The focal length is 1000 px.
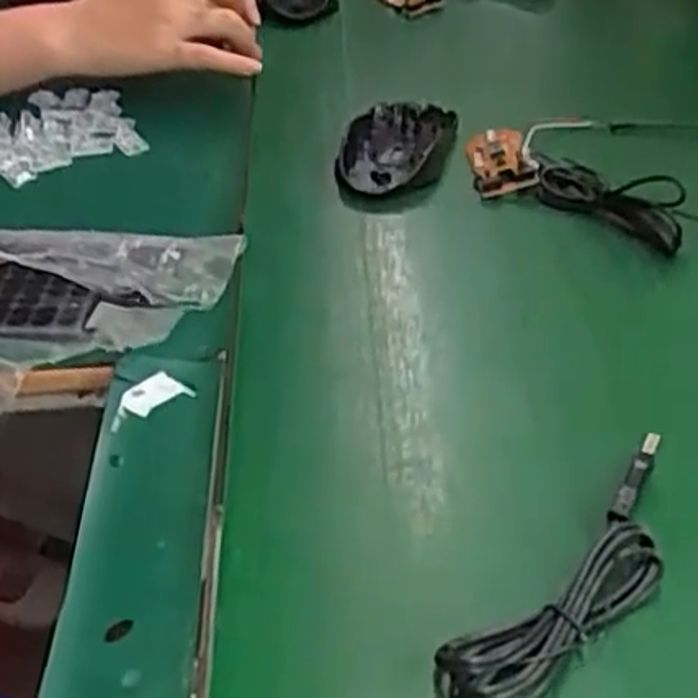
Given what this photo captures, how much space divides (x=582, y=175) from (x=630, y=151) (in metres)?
0.111

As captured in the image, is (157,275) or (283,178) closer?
(157,275)

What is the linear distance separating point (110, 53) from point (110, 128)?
0.218ft

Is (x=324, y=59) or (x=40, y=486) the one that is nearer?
(x=40, y=486)

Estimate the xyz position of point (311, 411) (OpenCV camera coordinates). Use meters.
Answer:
(-0.020, 0.032, 0.535)

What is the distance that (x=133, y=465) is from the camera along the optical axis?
1.456 feet

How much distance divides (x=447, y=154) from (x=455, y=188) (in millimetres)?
39

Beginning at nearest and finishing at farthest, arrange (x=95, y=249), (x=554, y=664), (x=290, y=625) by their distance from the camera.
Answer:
(x=554, y=664)
(x=95, y=249)
(x=290, y=625)

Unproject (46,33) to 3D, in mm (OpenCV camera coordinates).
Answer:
(-217, -226, 714)

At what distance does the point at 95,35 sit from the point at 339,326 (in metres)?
0.321

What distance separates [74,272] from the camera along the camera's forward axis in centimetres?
52.7

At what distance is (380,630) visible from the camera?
0.612 meters

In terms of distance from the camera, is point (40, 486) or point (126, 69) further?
point (126, 69)

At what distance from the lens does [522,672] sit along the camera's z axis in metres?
0.351

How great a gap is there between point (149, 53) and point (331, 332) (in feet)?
0.930

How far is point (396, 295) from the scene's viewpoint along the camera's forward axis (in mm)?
539

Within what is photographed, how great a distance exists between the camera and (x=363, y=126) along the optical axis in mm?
686

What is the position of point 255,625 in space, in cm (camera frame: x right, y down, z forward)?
(-5.5, 16.3, 61.2)

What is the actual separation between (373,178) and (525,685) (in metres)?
0.362

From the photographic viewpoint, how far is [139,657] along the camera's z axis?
0.369 m

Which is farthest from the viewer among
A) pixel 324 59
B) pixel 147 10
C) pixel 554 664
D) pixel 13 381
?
pixel 324 59

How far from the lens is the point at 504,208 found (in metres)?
0.610

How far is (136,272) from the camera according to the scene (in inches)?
20.96
